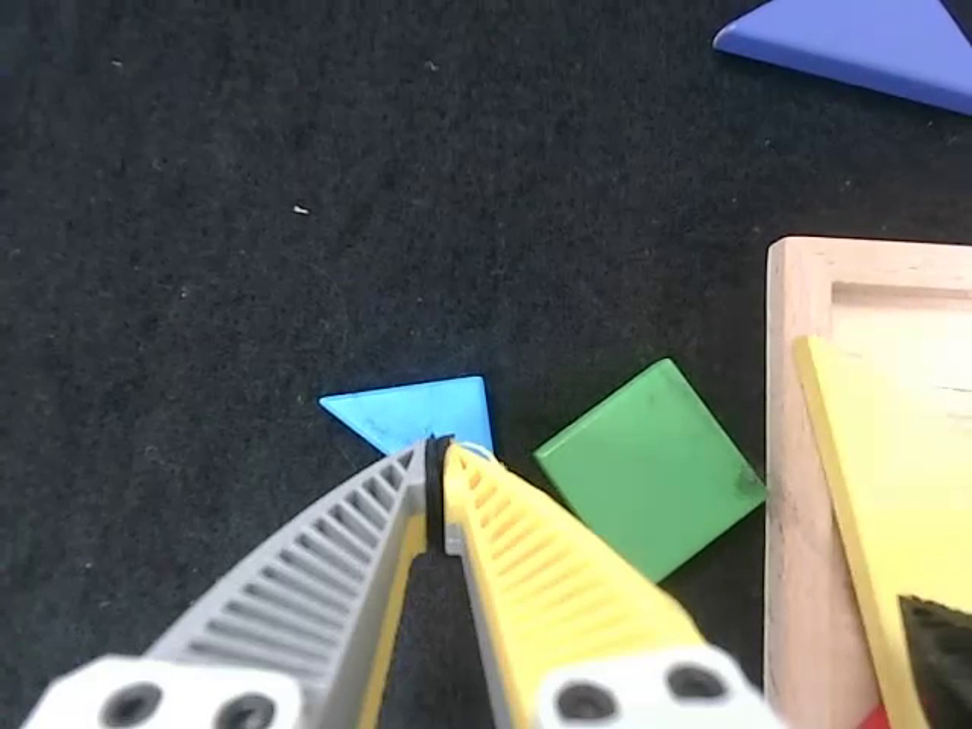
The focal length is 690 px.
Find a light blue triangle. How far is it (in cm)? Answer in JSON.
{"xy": [412, 415], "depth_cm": 14.2}
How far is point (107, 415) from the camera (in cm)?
14.6
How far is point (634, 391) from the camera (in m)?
0.143
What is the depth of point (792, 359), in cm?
14.8
